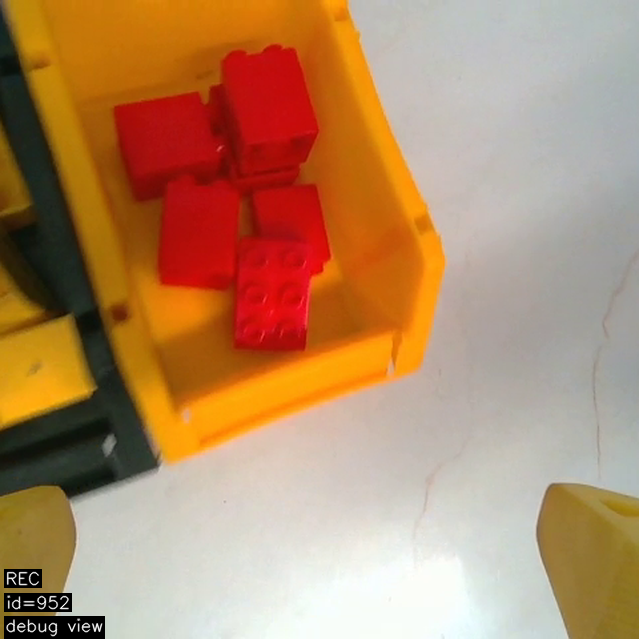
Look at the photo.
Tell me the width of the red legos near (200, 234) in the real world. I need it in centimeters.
3.3
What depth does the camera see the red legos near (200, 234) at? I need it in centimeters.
22.4
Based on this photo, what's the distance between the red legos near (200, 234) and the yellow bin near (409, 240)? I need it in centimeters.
8.8
